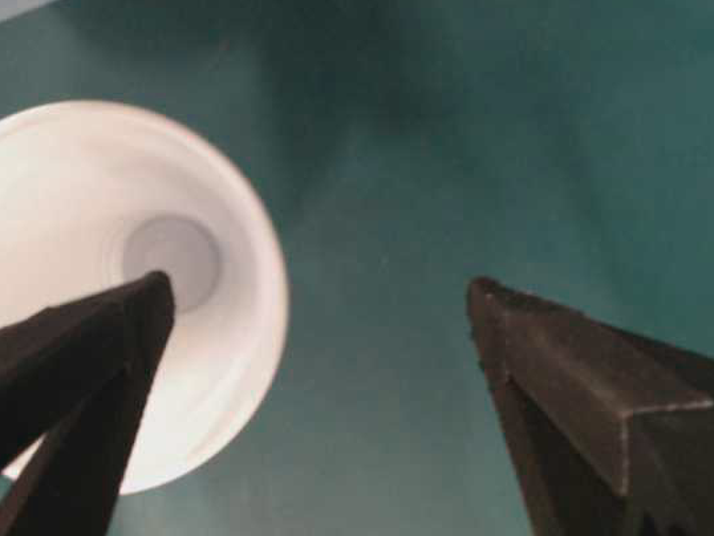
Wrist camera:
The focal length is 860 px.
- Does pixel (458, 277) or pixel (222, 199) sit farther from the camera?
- Pixel (458, 277) is the more distant one.
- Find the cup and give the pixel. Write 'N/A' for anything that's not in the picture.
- (85, 277)
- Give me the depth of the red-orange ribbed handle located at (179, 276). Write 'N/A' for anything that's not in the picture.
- N/A
